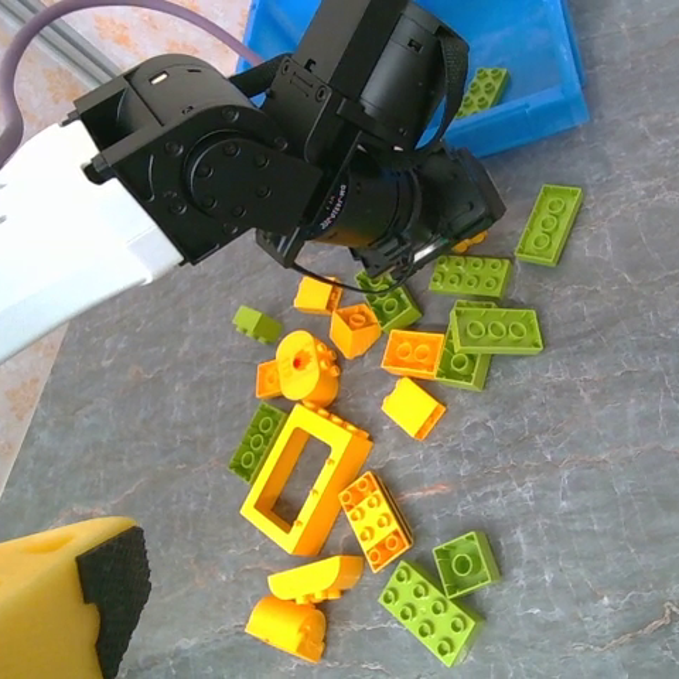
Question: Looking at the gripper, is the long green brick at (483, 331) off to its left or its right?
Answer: right

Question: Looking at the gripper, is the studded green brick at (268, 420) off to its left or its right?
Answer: left

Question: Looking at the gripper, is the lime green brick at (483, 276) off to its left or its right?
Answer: right

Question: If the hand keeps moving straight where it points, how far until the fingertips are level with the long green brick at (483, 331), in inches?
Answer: 11.2

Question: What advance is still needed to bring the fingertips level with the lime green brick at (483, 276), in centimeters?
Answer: 34.5

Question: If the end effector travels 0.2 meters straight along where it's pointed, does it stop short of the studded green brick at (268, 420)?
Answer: yes

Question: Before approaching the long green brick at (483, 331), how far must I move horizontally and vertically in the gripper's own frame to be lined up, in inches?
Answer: right 1.8, down 3.8

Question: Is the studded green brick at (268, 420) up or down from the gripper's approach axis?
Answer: down

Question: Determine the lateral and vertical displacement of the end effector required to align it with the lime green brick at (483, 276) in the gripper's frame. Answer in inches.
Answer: right 2.0, down 3.0

